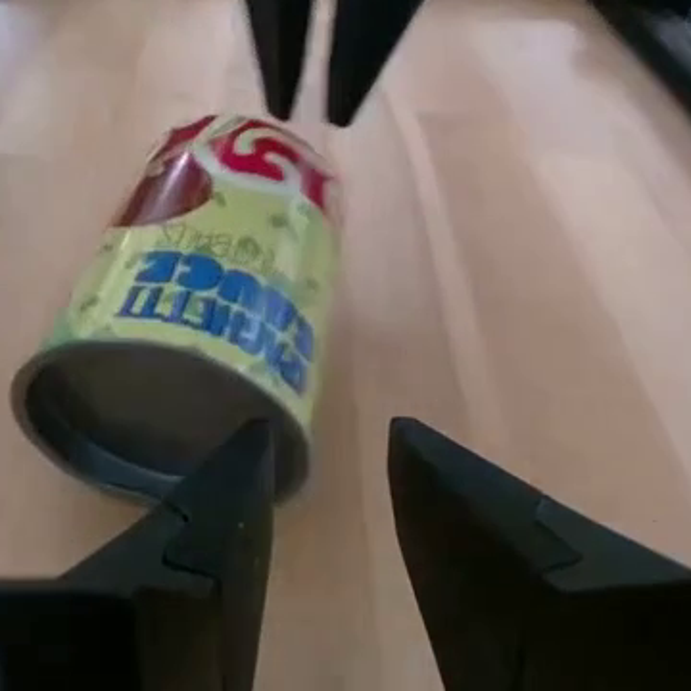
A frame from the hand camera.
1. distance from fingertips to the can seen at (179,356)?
about 3.5 cm
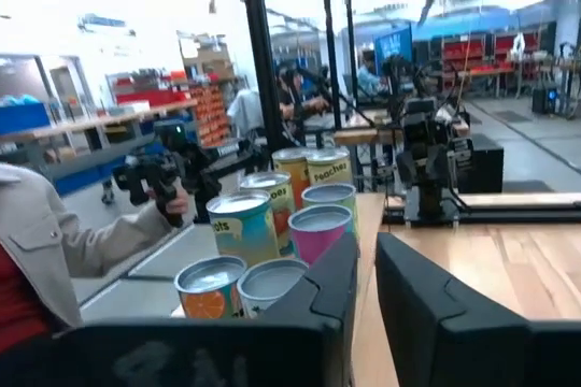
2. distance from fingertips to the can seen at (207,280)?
about 25.0 cm
